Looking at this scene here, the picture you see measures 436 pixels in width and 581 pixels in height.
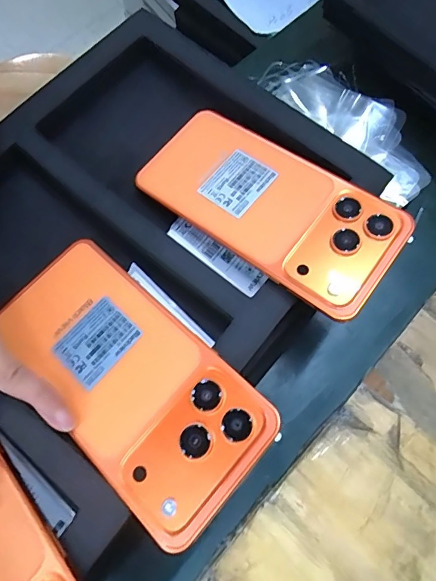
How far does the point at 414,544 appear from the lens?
320 millimetres

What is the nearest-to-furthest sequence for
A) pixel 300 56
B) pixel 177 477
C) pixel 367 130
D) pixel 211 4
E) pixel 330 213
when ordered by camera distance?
pixel 177 477 < pixel 330 213 < pixel 367 130 < pixel 300 56 < pixel 211 4

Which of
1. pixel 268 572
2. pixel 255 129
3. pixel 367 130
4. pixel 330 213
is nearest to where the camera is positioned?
pixel 330 213

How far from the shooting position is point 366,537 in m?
0.32

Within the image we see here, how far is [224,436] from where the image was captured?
0.681 feet

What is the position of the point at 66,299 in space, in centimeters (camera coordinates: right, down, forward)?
(-8.6, 0.4, 25.5)

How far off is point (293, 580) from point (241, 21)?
0.61 m

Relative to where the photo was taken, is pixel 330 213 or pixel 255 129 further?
pixel 255 129

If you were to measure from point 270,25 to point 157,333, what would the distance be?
53.4cm

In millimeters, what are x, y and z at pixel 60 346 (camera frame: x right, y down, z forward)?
(-85, 29, 245)

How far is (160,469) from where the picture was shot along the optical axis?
0.21 metres

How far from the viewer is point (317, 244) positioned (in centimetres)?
23.5

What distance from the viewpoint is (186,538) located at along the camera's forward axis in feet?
0.66

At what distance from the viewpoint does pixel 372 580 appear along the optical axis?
0.32 metres

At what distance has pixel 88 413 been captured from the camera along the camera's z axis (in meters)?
0.23

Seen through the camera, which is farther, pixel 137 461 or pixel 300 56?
pixel 300 56

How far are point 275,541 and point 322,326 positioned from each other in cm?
16.2

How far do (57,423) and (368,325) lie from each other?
10.15 inches

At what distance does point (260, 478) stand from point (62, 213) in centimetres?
24.1

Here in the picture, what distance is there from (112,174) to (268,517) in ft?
0.88

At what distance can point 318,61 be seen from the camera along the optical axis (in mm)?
444

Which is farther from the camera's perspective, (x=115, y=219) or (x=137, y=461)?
(x=115, y=219)

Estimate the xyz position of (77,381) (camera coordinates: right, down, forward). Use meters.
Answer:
(-0.073, 0.046, 0.237)
